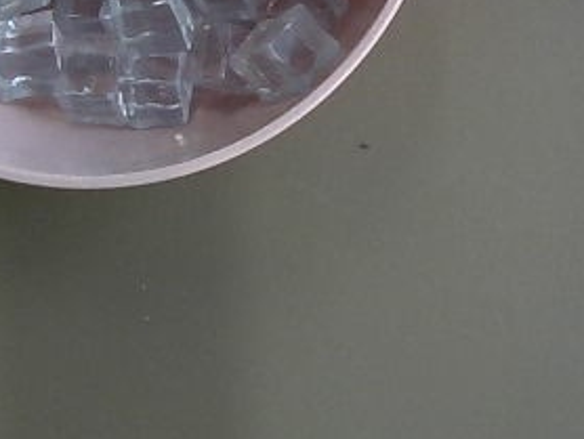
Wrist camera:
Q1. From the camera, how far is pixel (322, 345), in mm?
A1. 373 mm

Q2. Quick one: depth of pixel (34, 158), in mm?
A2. 290 mm

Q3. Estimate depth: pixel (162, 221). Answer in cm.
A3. 37.4 cm

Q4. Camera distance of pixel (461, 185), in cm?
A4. 36.1 cm

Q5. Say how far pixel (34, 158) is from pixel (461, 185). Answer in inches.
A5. 6.1 in

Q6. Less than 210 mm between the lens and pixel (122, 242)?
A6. no

